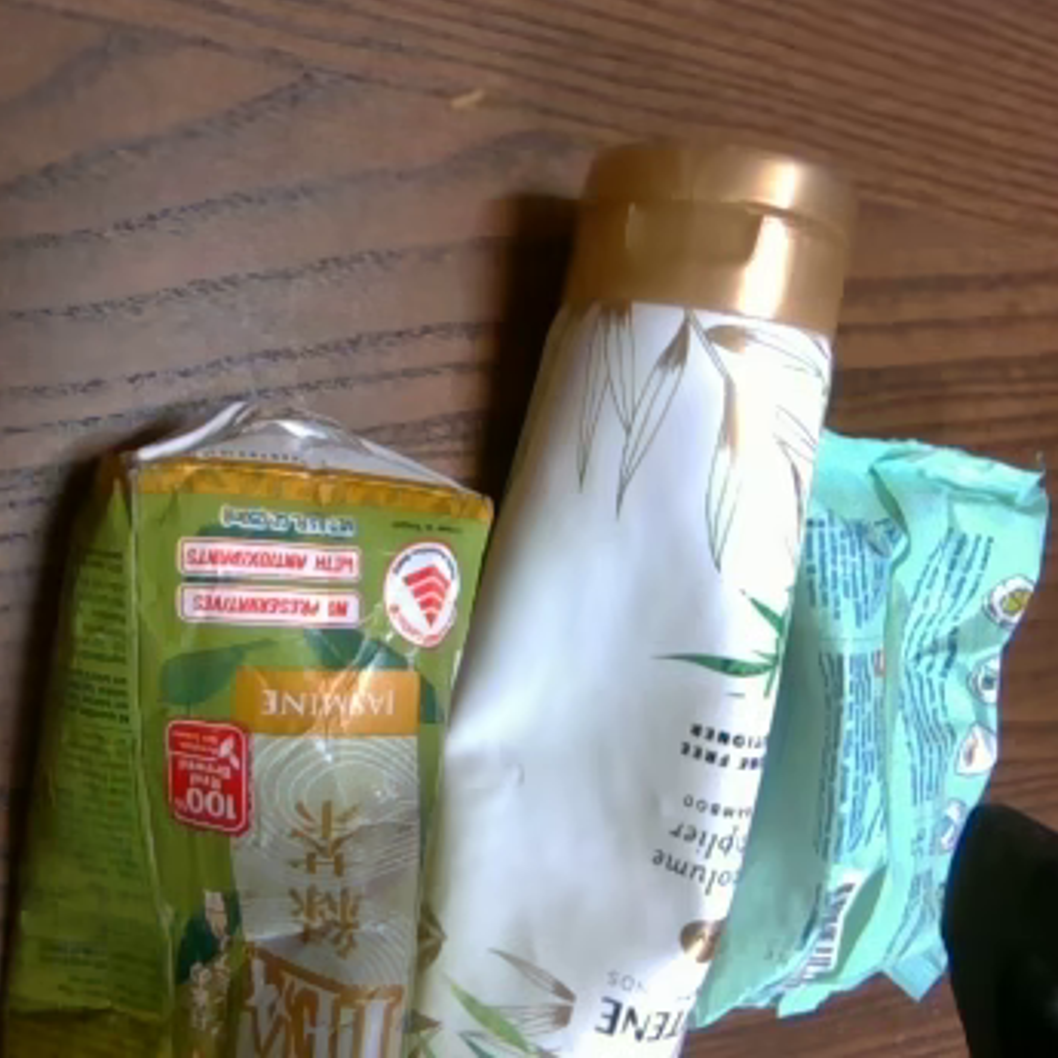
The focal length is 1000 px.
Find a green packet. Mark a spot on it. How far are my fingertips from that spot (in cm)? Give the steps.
Where the fingertips would meet: pixel (396, 861), depth ≈ 9.5 cm
Green packet: pixel (274, 547), depth ≈ 13.1 cm
Ahead = object depth − fingertip depth = 13.1 − 9.5 = 3.6 cm
Right of the fingertips ≈ -1.6 cm
Down from the fingertips ≈ -2.9 cm
Straight-line distance = √(ahead² + right² + down²) = √(3.6² + (-1.6)² + (-2.9)²) = 4.9 cm
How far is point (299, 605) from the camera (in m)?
0.13
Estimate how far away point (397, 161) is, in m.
0.18
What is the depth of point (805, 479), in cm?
16.7
